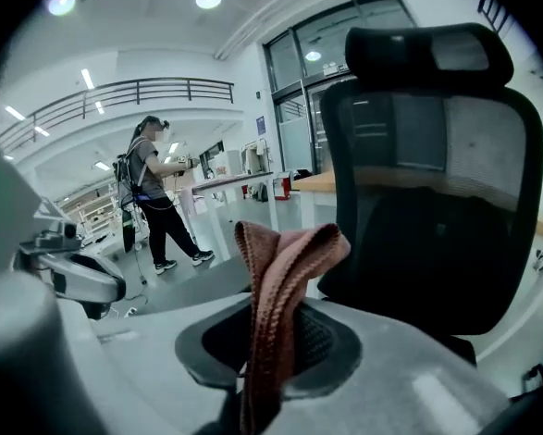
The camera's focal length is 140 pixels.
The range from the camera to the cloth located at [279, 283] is three inches.
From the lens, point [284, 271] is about three inches away.
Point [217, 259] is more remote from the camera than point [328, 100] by forty-five inches.
